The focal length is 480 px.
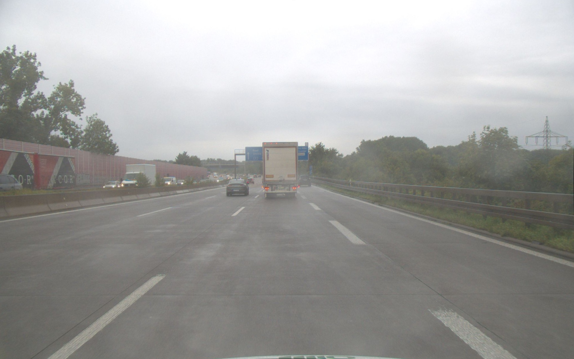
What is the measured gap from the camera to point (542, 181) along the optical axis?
969 inches

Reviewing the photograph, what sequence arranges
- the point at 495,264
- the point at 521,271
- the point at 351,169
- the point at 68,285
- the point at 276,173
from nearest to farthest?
the point at 68,285 → the point at 521,271 → the point at 495,264 → the point at 276,173 → the point at 351,169

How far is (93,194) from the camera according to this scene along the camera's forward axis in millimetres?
27833

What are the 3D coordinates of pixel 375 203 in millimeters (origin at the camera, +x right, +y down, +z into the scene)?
(4776, 1487, 27624)

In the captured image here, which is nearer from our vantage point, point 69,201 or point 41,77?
point 69,201

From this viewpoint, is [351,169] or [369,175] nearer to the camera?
[369,175]

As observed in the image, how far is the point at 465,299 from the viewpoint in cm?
618

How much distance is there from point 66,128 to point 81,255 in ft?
249

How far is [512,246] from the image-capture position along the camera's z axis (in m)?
10.8

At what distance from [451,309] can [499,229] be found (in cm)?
817

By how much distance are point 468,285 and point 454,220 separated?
9.62 m

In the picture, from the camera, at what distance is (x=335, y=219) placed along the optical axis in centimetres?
1763

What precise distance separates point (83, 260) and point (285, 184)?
1000 inches

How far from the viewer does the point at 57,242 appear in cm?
1161

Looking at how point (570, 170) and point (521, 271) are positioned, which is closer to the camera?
point (521, 271)

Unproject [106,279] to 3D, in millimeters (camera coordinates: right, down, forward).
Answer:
(-2767, 1460, 7205)

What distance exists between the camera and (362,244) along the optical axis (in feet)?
36.2

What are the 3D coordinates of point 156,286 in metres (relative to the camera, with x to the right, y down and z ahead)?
(-1.94, 1.50, 6.93)

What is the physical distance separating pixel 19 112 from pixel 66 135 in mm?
16215

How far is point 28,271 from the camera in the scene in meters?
7.85

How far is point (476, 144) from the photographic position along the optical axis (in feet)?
89.3

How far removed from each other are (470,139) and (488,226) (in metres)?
14.4

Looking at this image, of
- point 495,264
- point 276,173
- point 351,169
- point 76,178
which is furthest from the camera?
point 351,169
